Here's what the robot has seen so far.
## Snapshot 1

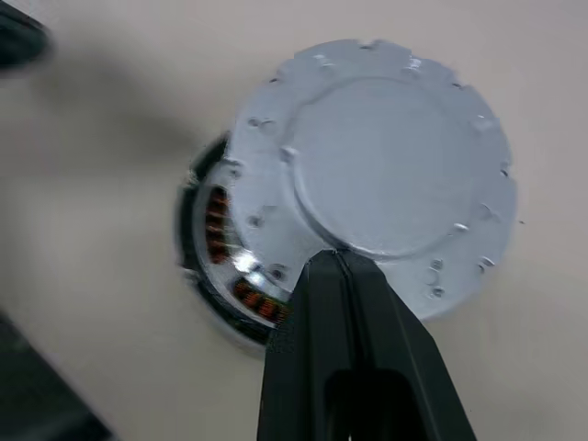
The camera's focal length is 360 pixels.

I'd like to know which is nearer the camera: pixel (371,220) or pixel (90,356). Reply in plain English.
It looks like pixel (371,220) is nearer.
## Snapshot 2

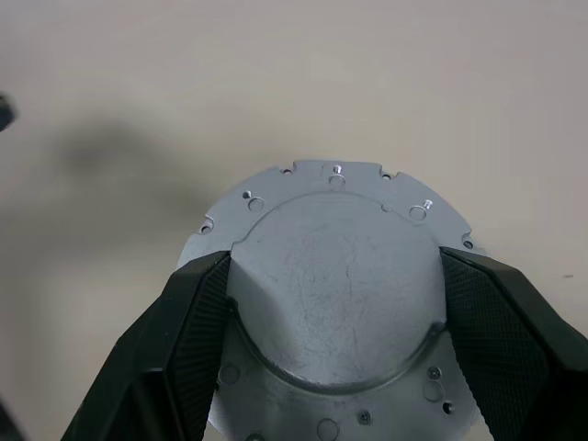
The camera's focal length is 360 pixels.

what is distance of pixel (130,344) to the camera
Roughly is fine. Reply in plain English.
Approximately 62 millimetres.
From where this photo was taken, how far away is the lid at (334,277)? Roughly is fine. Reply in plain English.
Depth: 93 millimetres.
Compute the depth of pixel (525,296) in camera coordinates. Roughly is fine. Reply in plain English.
Pixel (525,296) sits about 68 millimetres away.
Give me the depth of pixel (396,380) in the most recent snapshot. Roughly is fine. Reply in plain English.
Approximately 83 millimetres.
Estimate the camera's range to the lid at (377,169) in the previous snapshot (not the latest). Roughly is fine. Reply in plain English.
Estimated at 101 millimetres.
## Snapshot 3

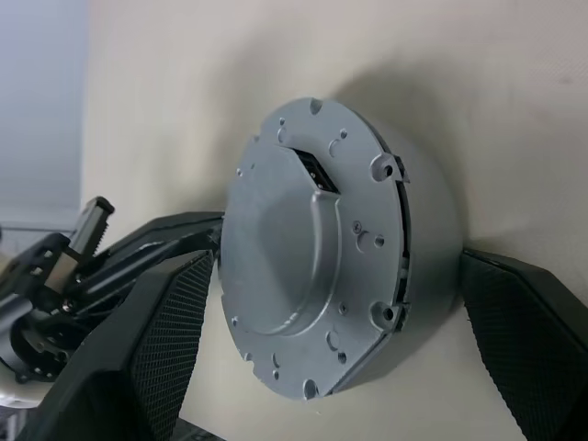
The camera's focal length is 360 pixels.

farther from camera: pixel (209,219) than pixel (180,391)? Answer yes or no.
yes
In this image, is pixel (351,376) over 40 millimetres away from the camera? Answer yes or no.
yes
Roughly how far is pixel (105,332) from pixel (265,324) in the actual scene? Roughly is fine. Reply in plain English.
About 53 millimetres.
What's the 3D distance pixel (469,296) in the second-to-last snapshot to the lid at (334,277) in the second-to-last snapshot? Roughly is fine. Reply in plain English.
About 31 millimetres.
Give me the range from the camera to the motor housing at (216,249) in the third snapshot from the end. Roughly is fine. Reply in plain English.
108 millimetres.
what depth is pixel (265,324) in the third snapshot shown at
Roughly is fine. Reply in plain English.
About 106 millimetres from the camera.
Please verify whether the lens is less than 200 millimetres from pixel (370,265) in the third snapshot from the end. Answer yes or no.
yes
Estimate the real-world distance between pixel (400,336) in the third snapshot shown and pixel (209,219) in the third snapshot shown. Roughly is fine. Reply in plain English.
~87 millimetres
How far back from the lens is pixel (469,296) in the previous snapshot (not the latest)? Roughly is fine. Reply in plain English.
Roughly 80 millimetres.
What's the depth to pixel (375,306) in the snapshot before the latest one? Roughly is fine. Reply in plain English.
Somewhere near 89 millimetres.
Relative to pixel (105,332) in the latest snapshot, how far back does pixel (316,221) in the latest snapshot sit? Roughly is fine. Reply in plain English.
Around 27 millimetres deeper.
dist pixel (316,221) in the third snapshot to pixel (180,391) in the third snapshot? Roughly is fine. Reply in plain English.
My estimate is 48 millimetres.
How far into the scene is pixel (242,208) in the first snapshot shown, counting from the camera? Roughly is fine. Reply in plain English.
Its depth is about 98 millimetres.
